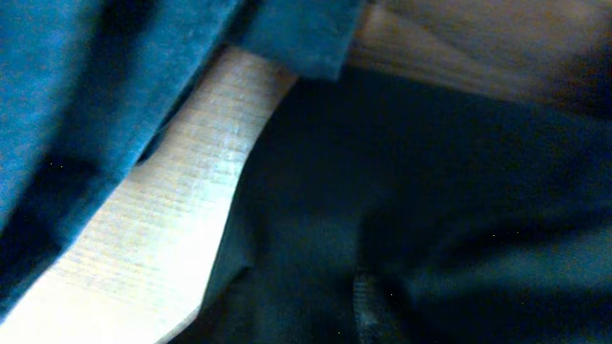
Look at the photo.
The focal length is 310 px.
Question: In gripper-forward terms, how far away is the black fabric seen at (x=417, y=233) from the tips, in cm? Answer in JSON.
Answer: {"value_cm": 1.0}

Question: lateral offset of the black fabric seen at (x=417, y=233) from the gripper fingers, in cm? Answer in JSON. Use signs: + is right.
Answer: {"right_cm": 3.6}

